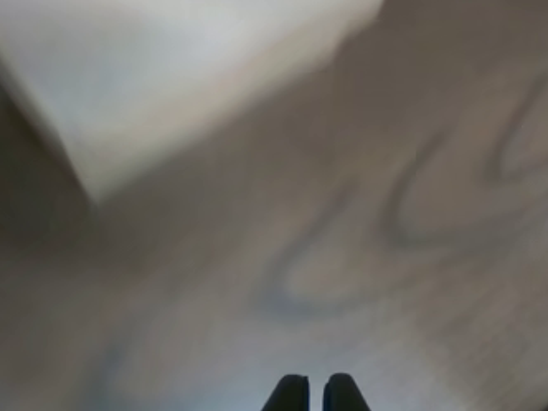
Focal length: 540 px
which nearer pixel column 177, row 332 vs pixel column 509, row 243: pixel column 177, row 332
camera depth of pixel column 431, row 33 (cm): 39.3
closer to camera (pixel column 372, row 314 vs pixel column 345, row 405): pixel column 345, row 405
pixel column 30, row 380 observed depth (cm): 28.4
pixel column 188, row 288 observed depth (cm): 31.1
